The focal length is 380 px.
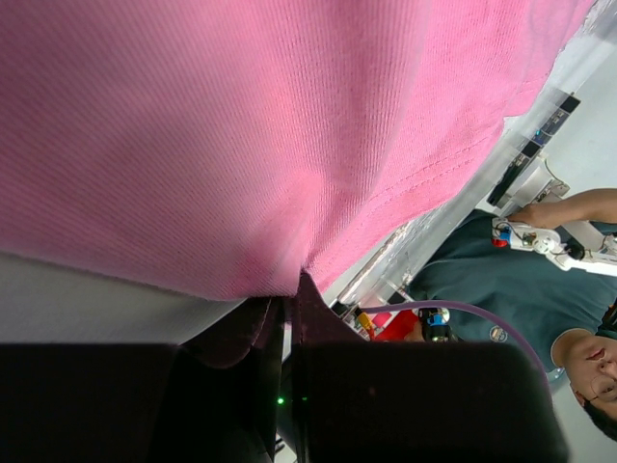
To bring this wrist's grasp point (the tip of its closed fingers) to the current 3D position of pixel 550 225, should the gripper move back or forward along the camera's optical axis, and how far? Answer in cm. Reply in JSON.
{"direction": "forward", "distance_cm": 80.0}

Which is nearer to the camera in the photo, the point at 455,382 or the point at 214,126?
the point at 455,382

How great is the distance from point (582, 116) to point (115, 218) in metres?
2.57

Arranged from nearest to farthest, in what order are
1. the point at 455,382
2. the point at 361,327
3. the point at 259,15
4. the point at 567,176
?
1. the point at 455,382
2. the point at 259,15
3. the point at 361,327
4. the point at 567,176

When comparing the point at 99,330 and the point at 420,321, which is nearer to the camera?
the point at 99,330

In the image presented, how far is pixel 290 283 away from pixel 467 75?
9.1 centimetres

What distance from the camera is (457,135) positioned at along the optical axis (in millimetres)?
149

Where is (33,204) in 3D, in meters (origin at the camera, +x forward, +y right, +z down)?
(0.055, -0.040, -0.005)

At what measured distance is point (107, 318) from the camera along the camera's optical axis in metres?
0.09

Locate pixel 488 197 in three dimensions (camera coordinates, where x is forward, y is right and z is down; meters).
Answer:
(1.052, 0.516, -0.113)

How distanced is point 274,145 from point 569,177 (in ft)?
8.20

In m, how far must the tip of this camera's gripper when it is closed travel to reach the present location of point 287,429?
0.23

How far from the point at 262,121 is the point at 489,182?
722 millimetres

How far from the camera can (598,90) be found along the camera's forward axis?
1.99 m

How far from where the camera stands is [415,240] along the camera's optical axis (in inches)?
16.50

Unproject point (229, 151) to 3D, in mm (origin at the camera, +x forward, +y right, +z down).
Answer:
(76, -15, -17)

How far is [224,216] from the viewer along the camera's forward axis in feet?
0.28

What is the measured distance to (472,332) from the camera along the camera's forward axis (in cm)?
107.0

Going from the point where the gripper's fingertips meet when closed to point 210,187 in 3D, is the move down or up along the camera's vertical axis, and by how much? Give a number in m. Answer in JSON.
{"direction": "up", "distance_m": 0.027}

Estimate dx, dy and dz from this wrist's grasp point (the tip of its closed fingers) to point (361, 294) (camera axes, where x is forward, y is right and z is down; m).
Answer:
(0.222, 0.061, 0.039)

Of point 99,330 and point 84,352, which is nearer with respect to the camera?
point 84,352

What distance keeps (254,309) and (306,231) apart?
33 mm

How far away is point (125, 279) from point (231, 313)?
0.096 feet

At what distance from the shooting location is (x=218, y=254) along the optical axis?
0.308ft

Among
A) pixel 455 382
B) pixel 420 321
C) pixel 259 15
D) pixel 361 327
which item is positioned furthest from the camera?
pixel 420 321

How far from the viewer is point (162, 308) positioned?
0.10 meters

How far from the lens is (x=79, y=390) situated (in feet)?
0.11
